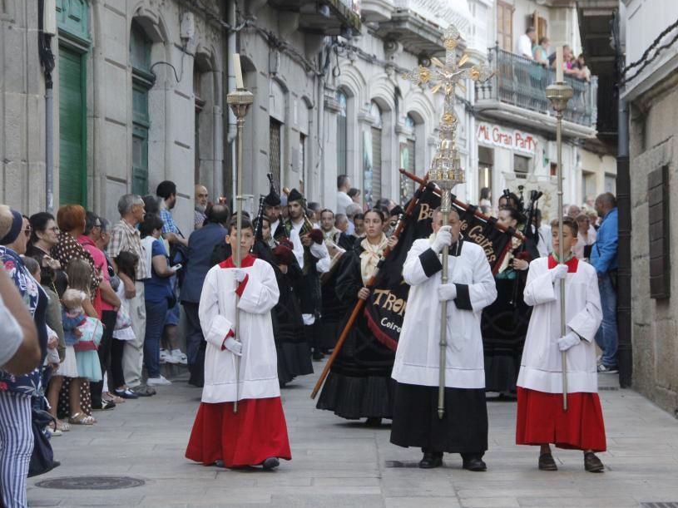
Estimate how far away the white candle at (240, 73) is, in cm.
1083.6
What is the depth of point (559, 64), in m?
11.10
